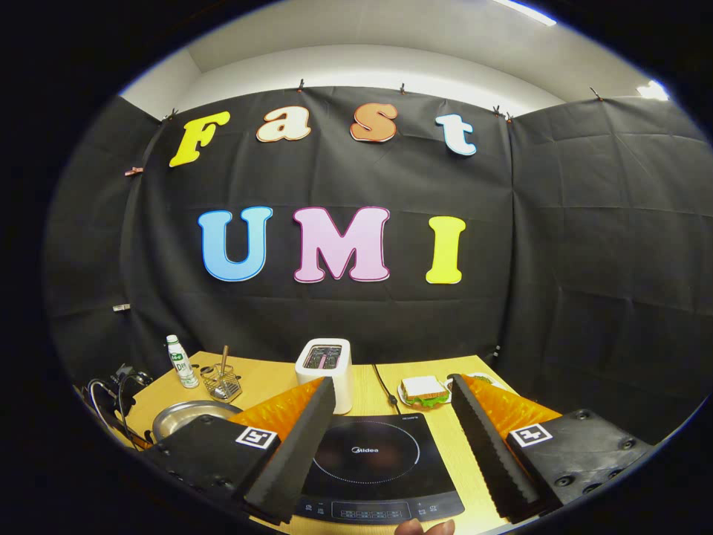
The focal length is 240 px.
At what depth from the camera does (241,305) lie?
0.918m

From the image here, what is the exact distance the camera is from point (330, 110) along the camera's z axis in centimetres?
89.2

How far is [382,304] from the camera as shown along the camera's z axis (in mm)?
954

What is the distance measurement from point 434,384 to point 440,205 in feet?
2.570

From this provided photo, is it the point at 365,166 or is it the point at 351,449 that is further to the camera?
the point at 365,166

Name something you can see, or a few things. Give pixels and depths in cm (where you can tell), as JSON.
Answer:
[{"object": "sandwich", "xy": [425, 390], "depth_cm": 53.6}, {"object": "induction cooktop", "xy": [369, 457]}]

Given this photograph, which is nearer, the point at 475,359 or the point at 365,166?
the point at 475,359

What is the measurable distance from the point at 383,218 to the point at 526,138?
94.5 cm

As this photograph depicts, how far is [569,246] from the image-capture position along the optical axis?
698mm

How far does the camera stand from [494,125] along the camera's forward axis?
94.7 centimetres

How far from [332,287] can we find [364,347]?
31.2 centimetres

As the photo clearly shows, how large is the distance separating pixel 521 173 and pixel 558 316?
0.808 meters

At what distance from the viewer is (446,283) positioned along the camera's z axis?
3.166ft

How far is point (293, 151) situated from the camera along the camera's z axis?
898mm

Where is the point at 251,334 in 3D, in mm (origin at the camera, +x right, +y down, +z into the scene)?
(-458, 313, 927)

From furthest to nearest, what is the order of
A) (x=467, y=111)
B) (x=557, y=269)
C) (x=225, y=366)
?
1. (x=467, y=111)
2. (x=557, y=269)
3. (x=225, y=366)

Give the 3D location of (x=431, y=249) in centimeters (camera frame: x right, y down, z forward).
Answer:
(30.4, -8.6, 95.2)

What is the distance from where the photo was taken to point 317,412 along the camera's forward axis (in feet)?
0.344
